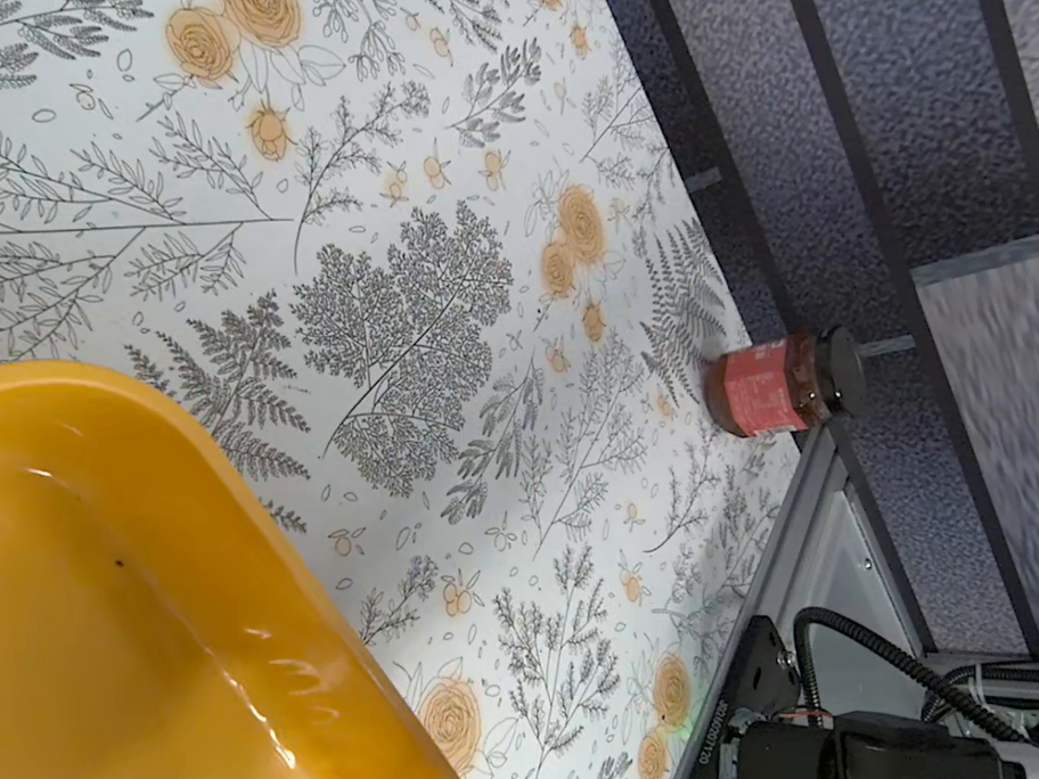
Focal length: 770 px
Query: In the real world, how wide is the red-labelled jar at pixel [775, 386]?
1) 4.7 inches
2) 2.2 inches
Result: 2) 2.2 inches
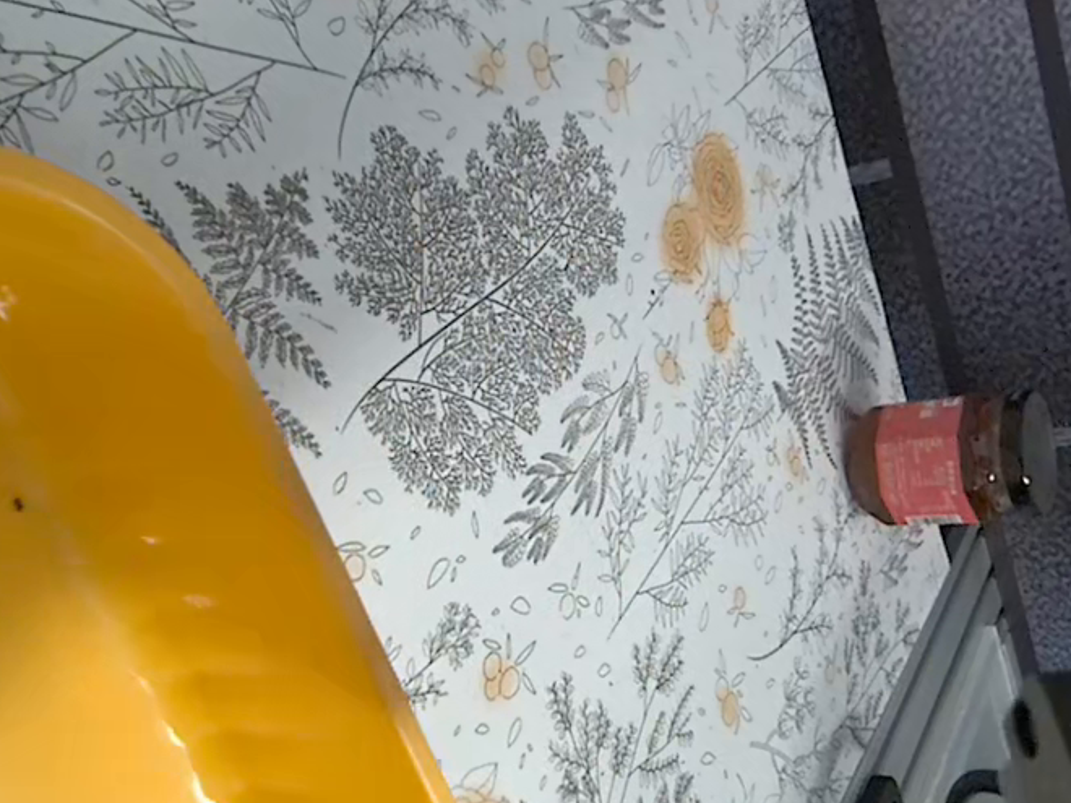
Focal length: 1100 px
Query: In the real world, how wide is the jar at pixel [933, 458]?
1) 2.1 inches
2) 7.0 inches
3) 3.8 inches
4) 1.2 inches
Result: 1) 2.1 inches
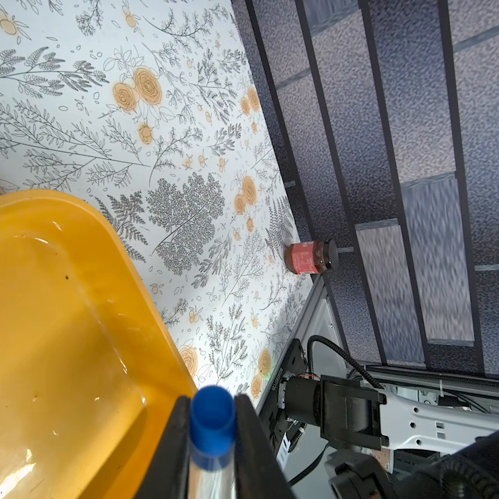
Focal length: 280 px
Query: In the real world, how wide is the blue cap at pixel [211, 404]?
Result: 0.5 inches
